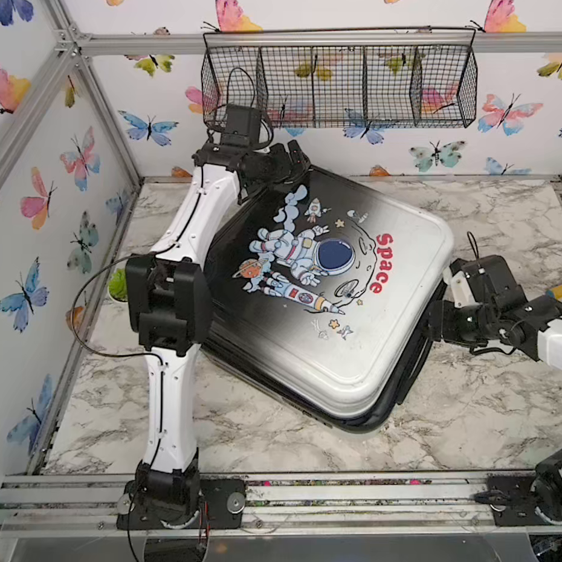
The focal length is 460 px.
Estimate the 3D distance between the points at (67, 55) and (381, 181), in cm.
77.6
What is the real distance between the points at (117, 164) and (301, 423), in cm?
80.3
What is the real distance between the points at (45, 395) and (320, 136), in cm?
83.1
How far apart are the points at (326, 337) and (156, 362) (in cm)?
24.6
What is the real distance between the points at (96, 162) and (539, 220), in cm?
109.9
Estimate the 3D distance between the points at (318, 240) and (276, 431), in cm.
35.7
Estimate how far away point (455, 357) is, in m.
0.917
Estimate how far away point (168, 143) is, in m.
1.185
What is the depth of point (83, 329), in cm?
100.8
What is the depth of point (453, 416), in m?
0.845
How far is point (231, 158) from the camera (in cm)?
69.6
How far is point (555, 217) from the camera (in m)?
1.154
